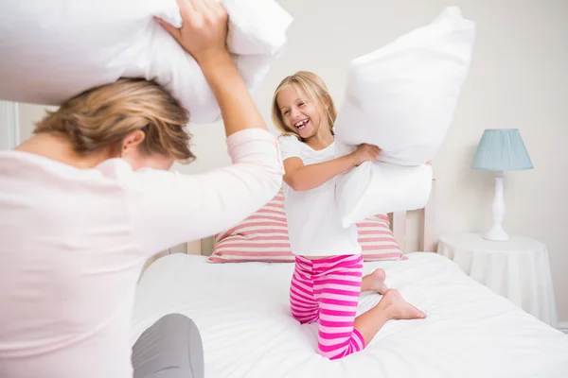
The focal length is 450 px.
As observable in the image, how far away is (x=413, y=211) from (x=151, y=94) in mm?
1870

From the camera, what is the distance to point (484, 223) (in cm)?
226

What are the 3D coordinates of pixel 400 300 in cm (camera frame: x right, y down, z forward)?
(34, 32, 131)

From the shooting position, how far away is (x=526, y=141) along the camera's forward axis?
2240 mm

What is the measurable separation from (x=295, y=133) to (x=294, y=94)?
12cm

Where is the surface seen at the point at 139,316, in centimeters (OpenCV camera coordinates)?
(-41, 36, 126)

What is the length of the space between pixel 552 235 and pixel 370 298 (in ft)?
4.48

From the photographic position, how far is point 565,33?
2.21 metres

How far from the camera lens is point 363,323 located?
1238 millimetres

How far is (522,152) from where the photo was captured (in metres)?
1.95

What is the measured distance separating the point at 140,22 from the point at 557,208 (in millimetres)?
2335

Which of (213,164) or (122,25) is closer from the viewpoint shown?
(122,25)

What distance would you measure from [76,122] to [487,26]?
2.18 m

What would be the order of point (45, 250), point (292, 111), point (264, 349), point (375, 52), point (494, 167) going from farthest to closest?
point (494, 167) > point (292, 111) > point (264, 349) > point (375, 52) > point (45, 250)

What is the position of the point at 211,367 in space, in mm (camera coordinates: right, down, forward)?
(-159, 392, 986)

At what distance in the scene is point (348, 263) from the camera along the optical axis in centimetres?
124

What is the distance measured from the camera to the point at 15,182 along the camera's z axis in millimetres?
463

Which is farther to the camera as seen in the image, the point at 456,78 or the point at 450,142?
the point at 450,142

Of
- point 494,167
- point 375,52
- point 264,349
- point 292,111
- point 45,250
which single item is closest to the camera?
point 45,250

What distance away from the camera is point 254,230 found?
1.85 m

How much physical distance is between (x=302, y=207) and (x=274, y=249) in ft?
1.83

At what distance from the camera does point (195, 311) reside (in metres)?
1.29

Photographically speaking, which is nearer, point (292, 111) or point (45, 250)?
point (45, 250)
